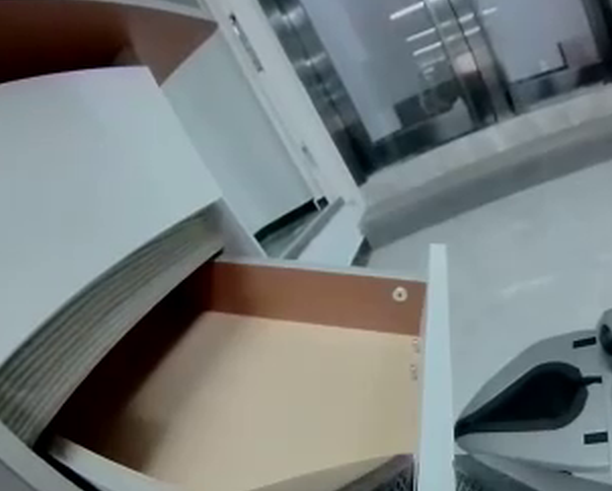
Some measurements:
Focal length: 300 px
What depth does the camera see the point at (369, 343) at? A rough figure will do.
Around 23 centimetres.
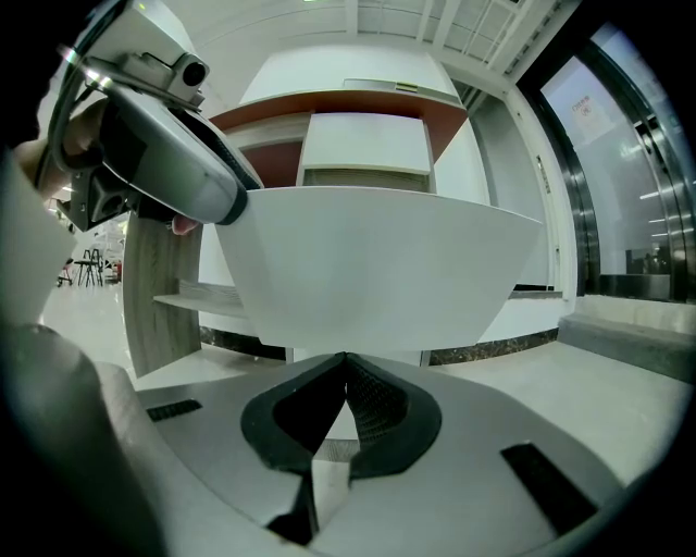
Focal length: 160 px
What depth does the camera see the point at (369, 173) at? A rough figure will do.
Around 24 centimetres.
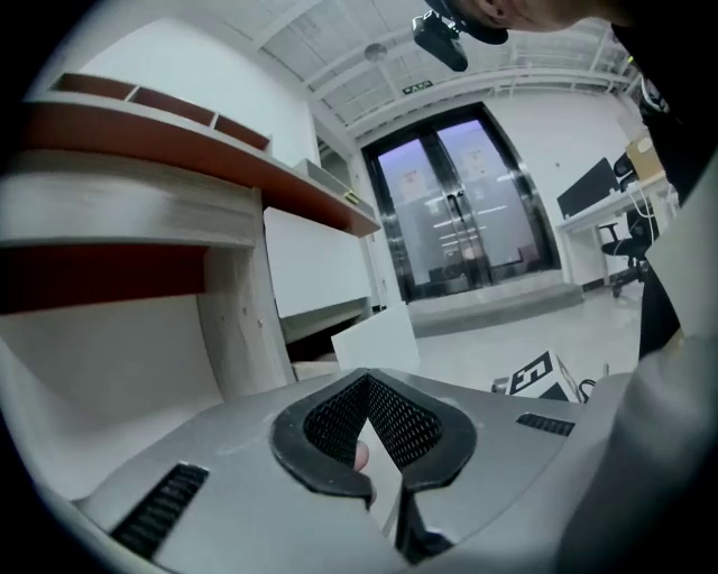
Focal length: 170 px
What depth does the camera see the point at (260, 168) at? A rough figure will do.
Around 14 centimetres.
